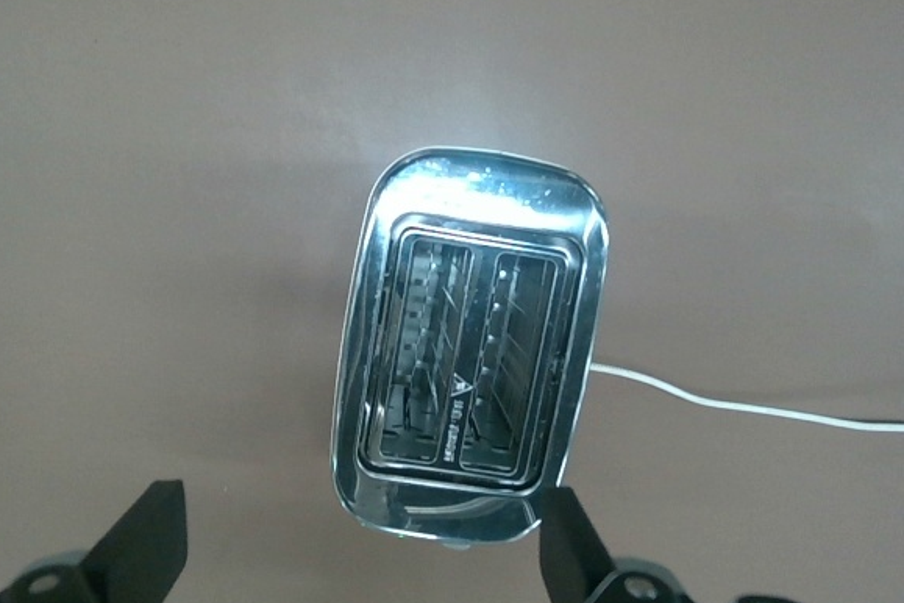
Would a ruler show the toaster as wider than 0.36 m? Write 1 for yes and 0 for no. 0
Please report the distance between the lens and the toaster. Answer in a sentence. The toaster lies at roughly 0.375 m from the camera.
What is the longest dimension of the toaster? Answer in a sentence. Judging from the image, the toaster is about 0.249 m long.
